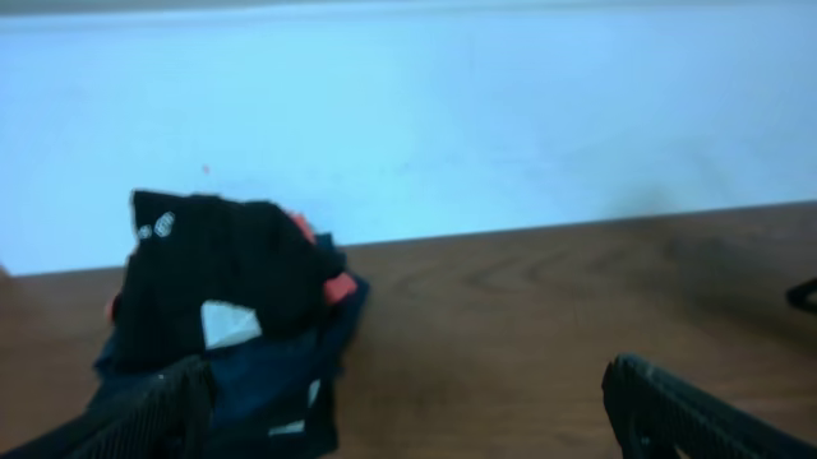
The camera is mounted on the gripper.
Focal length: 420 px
From the fingertips, the distance to the cloth at x=225, y=253 comes to 417 mm.
